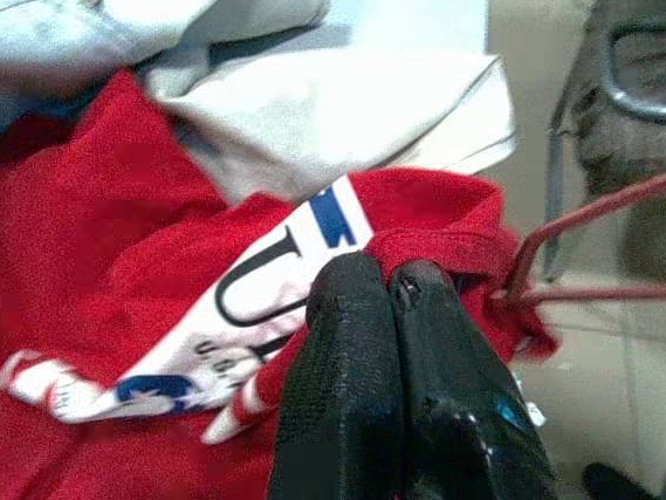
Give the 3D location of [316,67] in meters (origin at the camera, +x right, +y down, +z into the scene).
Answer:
(-0.010, -0.110, 0.283)

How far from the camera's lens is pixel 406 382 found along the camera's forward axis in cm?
6.4

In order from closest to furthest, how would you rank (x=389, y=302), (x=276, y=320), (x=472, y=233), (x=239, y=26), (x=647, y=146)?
(x=389, y=302)
(x=472, y=233)
(x=276, y=320)
(x=239, y=26)
(x=647, y=146)

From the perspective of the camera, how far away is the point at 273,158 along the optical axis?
0.254 meters

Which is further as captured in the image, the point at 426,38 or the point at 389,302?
the point at 426,38

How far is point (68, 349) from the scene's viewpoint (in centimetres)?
20.8

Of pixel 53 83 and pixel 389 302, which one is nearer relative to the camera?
pixel 389 302

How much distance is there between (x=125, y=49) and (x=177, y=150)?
2.11 inches

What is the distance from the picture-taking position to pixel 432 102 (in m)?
0.282

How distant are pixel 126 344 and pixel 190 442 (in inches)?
1.92

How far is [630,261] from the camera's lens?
37.55 inches

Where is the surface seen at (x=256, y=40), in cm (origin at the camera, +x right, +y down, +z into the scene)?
(-6.2, -16.9, 37.9)

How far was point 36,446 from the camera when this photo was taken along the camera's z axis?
0.219m

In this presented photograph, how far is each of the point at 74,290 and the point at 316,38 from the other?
28.0 cm

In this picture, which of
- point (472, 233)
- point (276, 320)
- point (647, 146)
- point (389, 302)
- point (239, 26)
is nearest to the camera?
point (389, 302)

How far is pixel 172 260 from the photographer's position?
205mm

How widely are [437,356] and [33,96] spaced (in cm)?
24.7

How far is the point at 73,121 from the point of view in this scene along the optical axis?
244 mm

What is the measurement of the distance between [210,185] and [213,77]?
6.8 cm

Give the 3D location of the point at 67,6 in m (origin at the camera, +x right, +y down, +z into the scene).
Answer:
(-0.125, -0.115, 0.221)

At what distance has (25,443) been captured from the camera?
22.2cm

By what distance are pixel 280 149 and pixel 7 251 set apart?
137 millimetres
